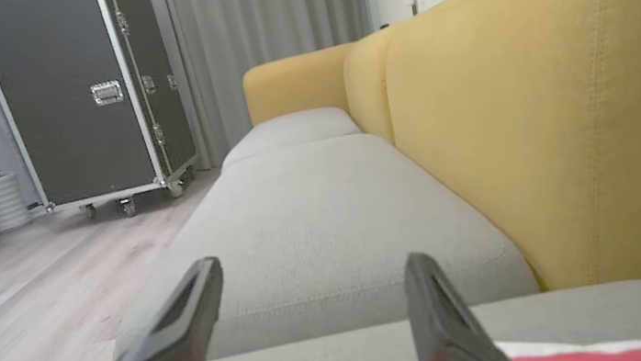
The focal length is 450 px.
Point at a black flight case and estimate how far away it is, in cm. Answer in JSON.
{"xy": [78, 88], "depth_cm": 239.0}
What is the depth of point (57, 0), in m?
2.247
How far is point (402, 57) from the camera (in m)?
1.214
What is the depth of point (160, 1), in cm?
326.1
